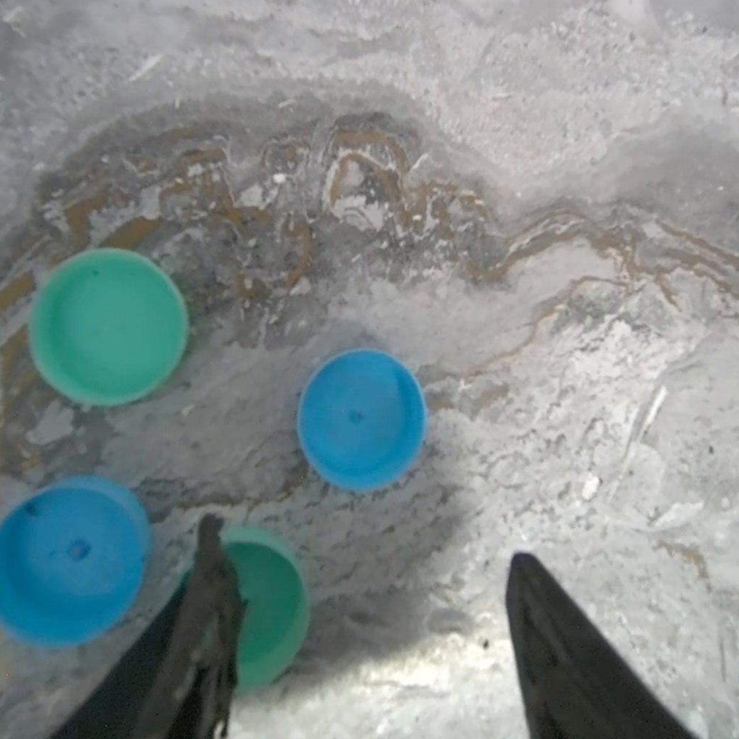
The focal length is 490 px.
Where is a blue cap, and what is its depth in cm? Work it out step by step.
Location: (69, 547)
Edge pixels: (27, 500), (110, 626)
Apparent size = sqrt((110 - 27)^2 + (626 - 500)^2) = 151 px
Real size: about 2.6 cm
Depth = focal length * real size / apparent size = 490 * 2.6 / 151 = 8.4 cm
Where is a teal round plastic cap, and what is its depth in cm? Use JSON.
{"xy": [108, 326], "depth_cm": 9.4}
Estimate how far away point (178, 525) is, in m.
0.098
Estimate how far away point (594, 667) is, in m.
0.068
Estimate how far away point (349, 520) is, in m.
0.105
